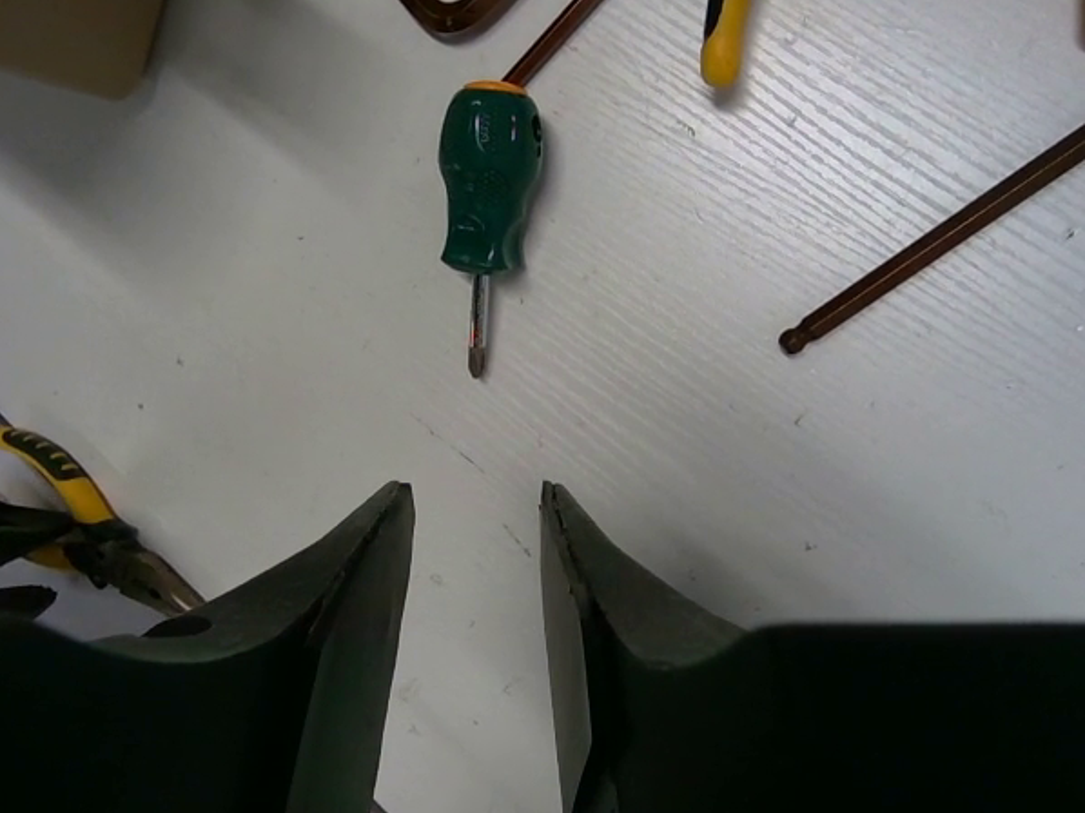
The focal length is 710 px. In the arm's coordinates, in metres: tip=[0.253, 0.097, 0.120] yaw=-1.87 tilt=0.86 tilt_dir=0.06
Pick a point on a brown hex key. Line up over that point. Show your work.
Brown hex key: at (953, 233)
Going straight down, the gripper lands at: (607, 438)
Gap right in the picture ~ 0.101 m
Gap up in the picture ~ 0.065 m
Picture right, in the arm's axes = (cos(yaw), sin(yaw)) = (cos(-1.87), sin(-1.87)) = (-0.295, -0.956)
Picture up, in the arm's axes = (-sin(yaw), cos(yaw)) = (0.956, -0.295)
Move = gap right * picture right + gap up * picture up = 0.101 * (-0.295, -0.956) + 0.065 * (0.956, -0.295) = (0.032, -0.116) m
Goal = tip + move = (0.253, 0.097) + (0.032, -0.116) = (0.285, -0.019) m
Distance to move = sqrt(0.032**2 + (-0.116)**2) = 0.120 m
Lined up before the move (within 0.02 m)? 0.120 >= 0.02, so no
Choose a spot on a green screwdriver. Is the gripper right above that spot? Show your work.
Green screwdriver: at (490, 138)
Going straight down, the gripper lands at: (607, 438)
Gap right in the picture ~ -0.032 m
Gap up in the picture ~ 0.097 m
Picture right, in the arm's axes = (cos(yaw), sin(yaw)) = (cos(-1.87), sin(-1.87)) = (-0.295, -0.956)
Picture up, in the arm's axes = (-sin(yaw), cos(yaw)) = (0.956, -0.295)
Move = gap right * picture right + gap up * picture up = -0.032 * (-0.295, -0.956) + 0.097 * (0.956, -0.295) = (0.102, 0.002) m
Goal = tip + move = (0.253, 0.097) + (0.102, 0.002) = (0.355, 0.099) m
Distance to move = sqrt(0.102**2 + 0.002**2) = 0.102 m
Lined up (within 0.02 m)? 0.102 >= 0.02, so no
